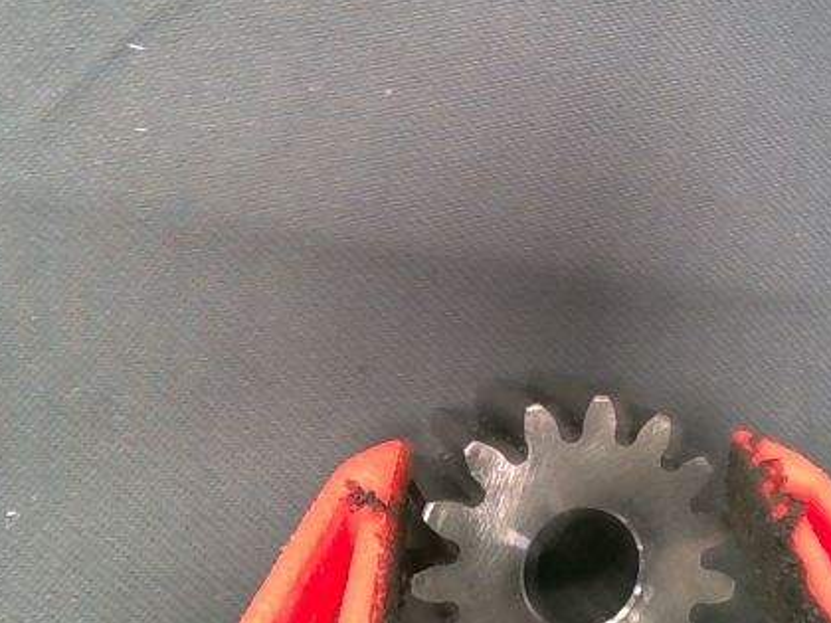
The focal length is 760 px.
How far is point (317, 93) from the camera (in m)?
0.118
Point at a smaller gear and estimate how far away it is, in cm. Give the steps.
Location: (572, 590)
Opposite edges: (419, 598), (714, 546)
Size in the image = √((714 - 419)² + (598 - 546)²) = 300 px
Physical size ≈ 3.5 cm
Depth = focal length × physical size / size in the image = 760 × 3.5 / 300 = 8.9 cm
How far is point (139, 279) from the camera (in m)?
0.111
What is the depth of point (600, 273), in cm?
12.7
